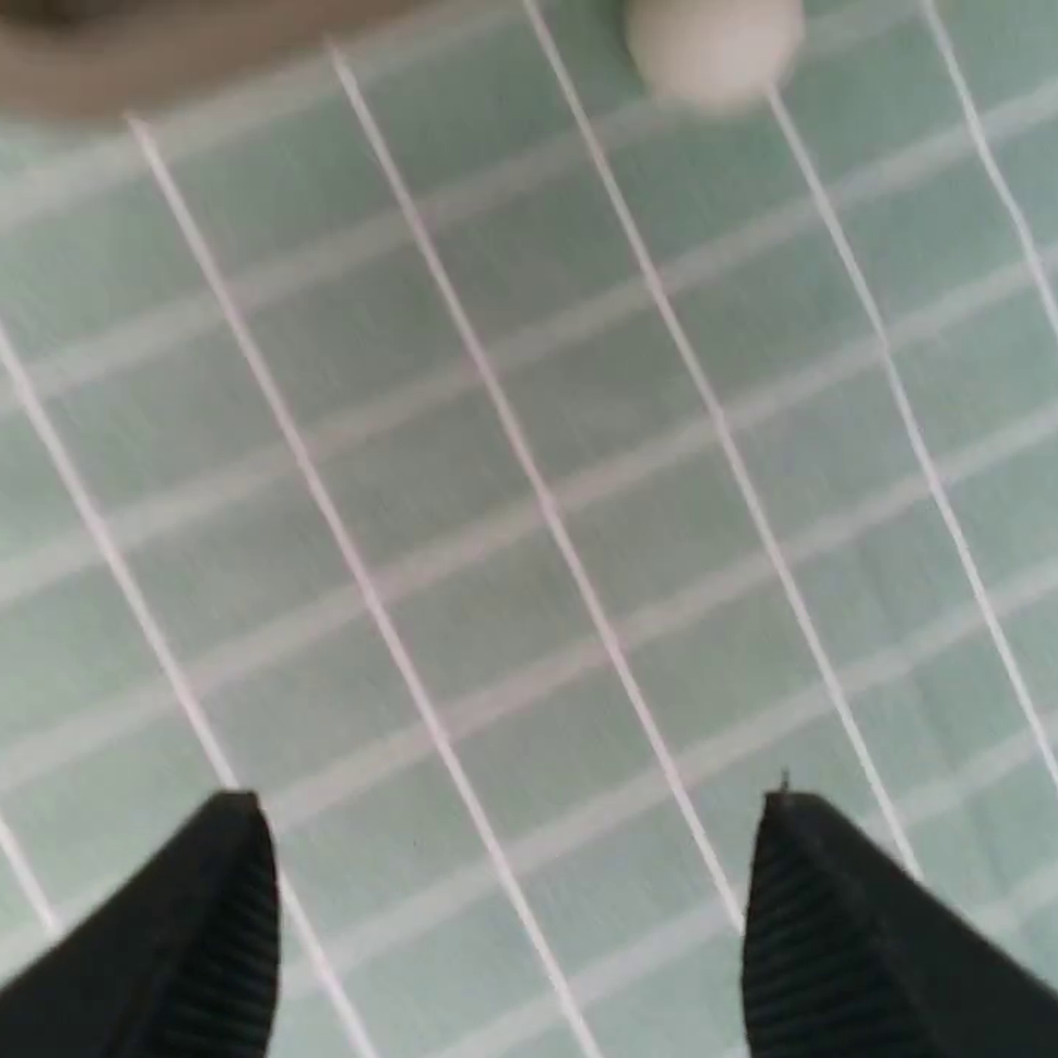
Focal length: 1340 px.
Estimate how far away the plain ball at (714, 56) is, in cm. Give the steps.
True size ~ 3.8 cm
Edges: (633, 56), (793, 56)
Size in pixels = 793 - 633 = 160 px
Distance from the camera = focal length * true size / size in pixels = 1340 * 3.8 / 160 = 31.8 cm
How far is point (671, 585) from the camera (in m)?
0.328
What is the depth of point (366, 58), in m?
0.310
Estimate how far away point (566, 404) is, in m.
0.321
